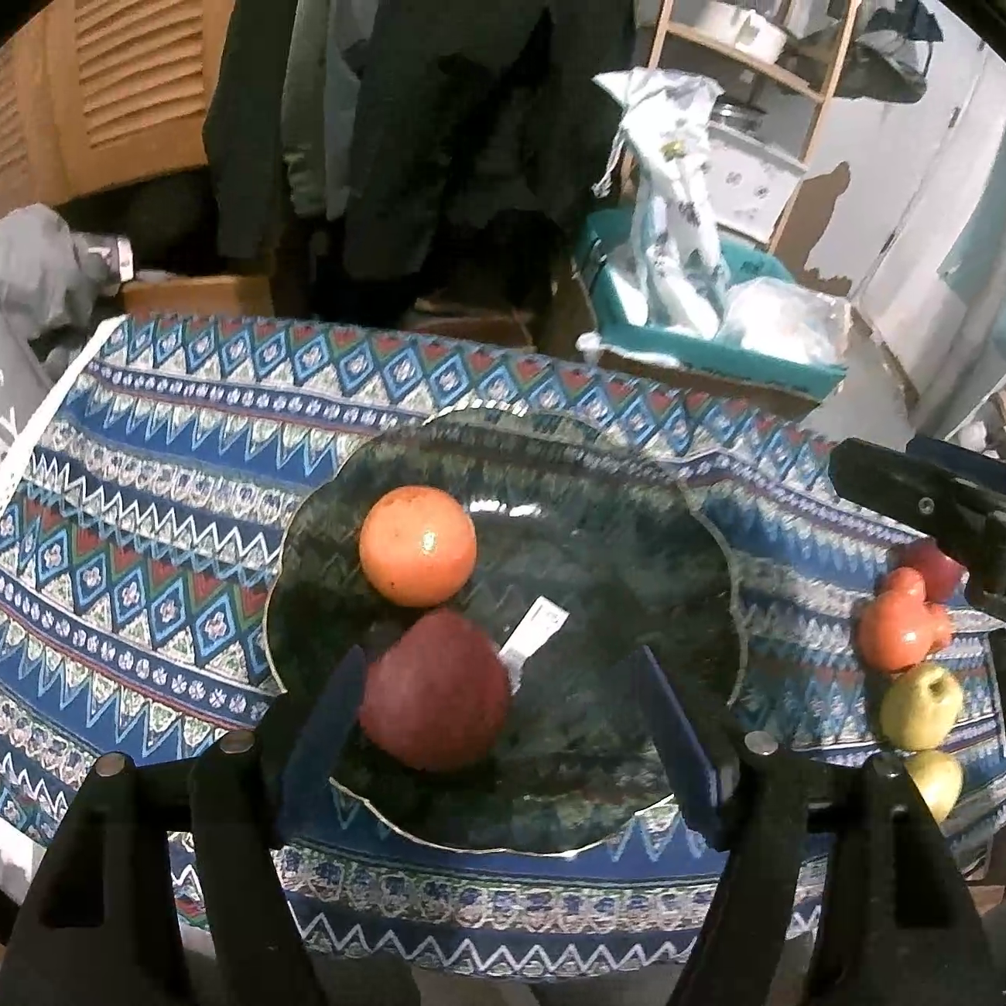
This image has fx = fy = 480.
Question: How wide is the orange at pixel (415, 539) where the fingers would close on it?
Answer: Close to 6.0 cm.

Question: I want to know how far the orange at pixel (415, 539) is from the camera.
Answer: It's 23.4 cm away.

